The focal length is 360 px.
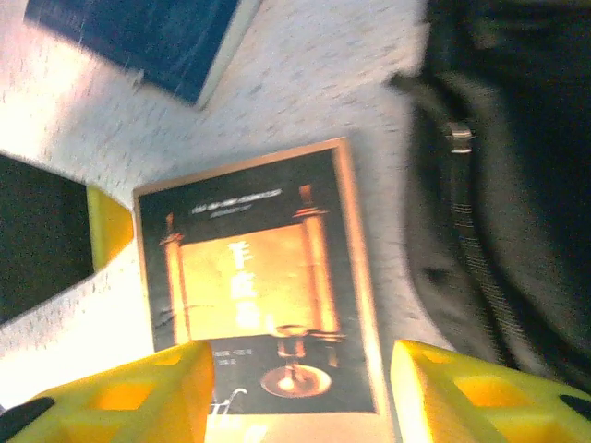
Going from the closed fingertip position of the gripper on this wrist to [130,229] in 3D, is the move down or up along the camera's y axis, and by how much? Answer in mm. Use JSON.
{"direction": "up", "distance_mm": 33}

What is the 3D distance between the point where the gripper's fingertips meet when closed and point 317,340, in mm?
107

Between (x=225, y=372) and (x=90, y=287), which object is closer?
(x=225, y=372)

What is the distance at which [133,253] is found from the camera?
0.251 metres

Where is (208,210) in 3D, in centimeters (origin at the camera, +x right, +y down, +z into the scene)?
(-5.4, -0.9, 22.0)

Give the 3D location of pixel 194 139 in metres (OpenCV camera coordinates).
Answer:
(-0.070, -0.058, 0.246)

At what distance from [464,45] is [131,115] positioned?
220mm

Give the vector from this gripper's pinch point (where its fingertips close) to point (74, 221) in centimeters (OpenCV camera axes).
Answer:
(-8.4, -3.6, 4.1)

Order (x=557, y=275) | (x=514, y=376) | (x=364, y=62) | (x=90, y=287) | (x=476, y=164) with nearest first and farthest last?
1. (x=514, y=376)
2. (x=557, y=275)
3. (x=476, y=164)
4. (x=364, y=62)
5. (x=90, y=287)

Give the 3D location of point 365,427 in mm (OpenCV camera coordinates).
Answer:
(35, 104, 185)

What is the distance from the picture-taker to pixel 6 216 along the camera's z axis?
0.116 m

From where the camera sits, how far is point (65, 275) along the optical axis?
13.0 centimetres

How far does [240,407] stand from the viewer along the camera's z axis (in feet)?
0.674

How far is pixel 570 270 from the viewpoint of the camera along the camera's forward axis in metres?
0.137

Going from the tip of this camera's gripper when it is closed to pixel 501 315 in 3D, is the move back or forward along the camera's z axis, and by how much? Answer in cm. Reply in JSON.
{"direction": "forward", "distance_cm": 5.8}

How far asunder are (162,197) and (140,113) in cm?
7.4

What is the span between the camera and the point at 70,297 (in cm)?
26.3

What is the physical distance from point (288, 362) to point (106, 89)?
23.6cm

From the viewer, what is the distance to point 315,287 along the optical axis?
0.198 metres

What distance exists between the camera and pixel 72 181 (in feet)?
0.438

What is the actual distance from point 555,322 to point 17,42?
0.417m

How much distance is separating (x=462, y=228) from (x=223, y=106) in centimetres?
16.7

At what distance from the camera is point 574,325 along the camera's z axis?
0.136 m

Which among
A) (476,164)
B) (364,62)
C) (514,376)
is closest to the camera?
(514,376)

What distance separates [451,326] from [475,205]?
0.058 m

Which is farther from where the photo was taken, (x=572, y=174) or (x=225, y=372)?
(x=225, y=372)
